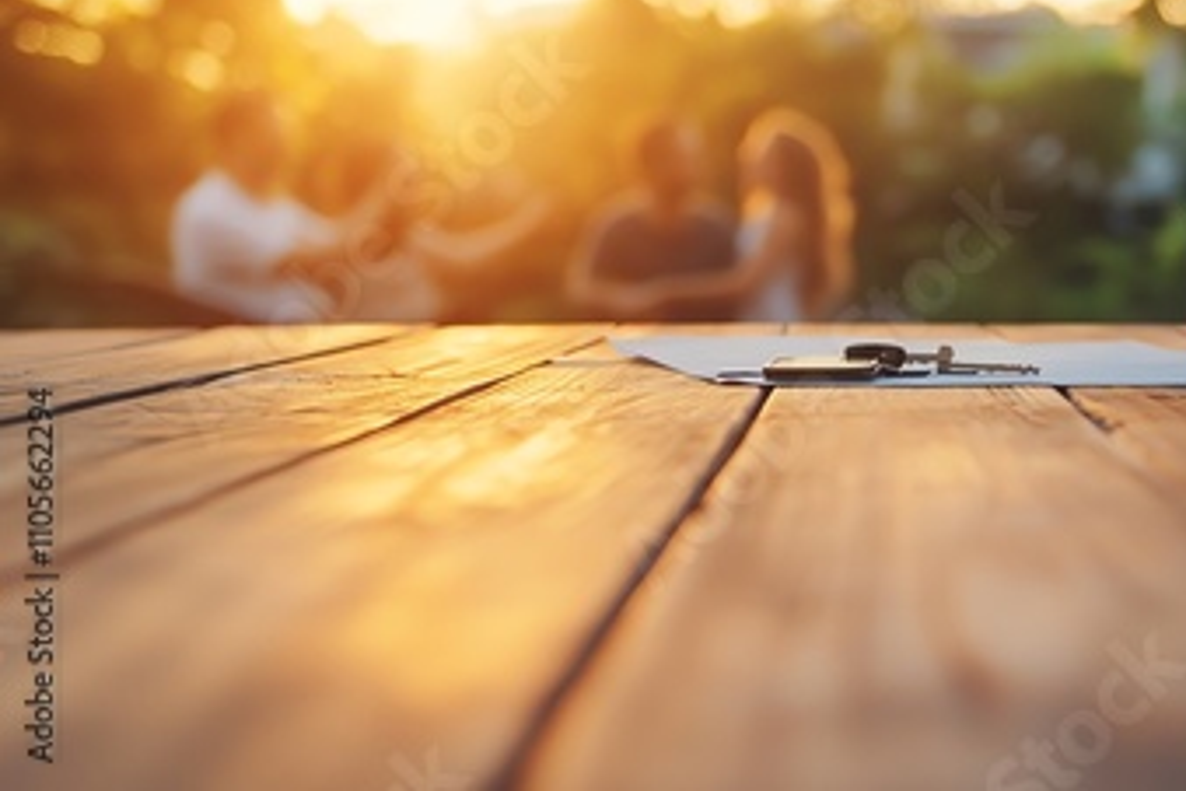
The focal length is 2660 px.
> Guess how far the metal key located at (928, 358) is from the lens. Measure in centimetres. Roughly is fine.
121 centimetres
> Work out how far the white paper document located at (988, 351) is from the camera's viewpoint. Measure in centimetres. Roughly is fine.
131 centimetres
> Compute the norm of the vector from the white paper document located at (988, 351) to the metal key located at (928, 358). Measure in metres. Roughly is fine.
0.10 metres
